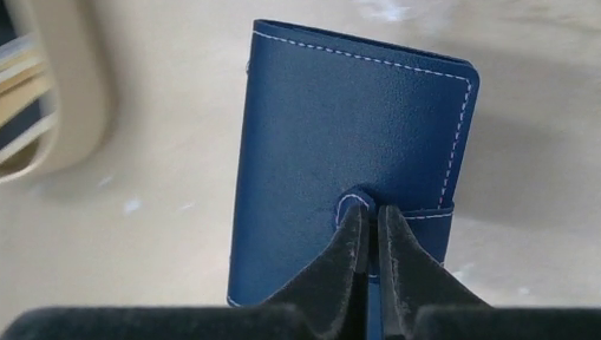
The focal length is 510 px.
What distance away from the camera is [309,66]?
0.510 feet

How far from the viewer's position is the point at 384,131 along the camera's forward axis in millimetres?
149

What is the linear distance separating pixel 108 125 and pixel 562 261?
9.89 inches

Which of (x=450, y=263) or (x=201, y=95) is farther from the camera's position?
(x=201, y=95)

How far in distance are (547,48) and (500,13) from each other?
0.03 m

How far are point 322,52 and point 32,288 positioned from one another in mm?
293

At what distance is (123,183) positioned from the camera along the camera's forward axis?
0.31 metres

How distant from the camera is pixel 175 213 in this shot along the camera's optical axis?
0.986 ft

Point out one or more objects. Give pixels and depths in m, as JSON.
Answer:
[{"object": "card holder", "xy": [341, 136], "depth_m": 0.155}]

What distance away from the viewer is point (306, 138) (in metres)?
0.16

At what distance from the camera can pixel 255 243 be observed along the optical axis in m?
0.18

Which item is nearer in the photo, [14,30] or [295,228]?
[295,228]

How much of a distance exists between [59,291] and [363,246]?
295mm

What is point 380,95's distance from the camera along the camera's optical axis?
0.15 m

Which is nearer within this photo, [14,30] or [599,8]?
[599,8]

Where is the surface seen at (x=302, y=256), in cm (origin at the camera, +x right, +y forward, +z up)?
(0.1, 17.4, -2.9)

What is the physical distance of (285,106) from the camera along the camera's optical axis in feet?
0.53

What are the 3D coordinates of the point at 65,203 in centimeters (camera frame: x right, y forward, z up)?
(-14.0, 33.3, -2.0)
